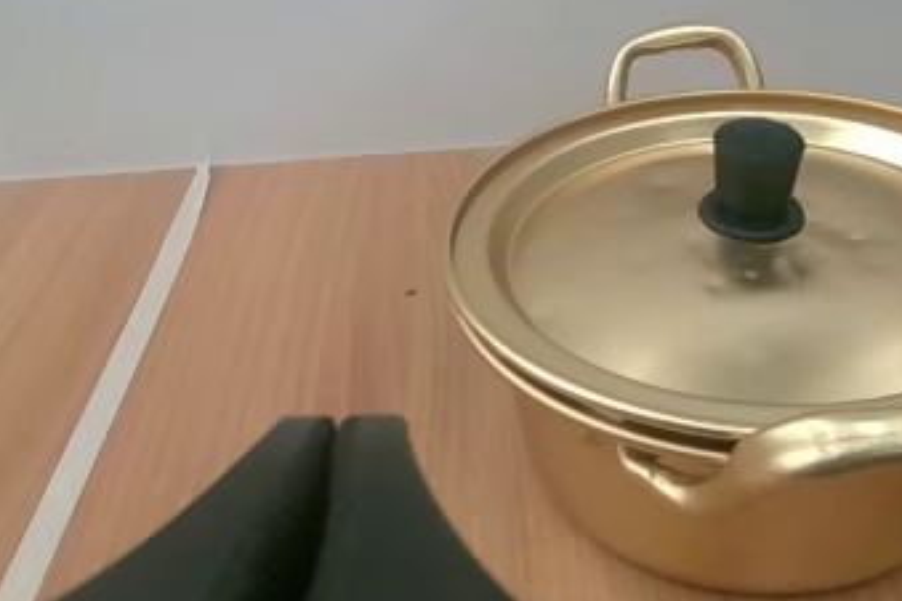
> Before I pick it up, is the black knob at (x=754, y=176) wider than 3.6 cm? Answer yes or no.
No
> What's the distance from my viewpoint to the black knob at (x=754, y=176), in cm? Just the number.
26.5
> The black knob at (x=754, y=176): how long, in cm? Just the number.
3.2
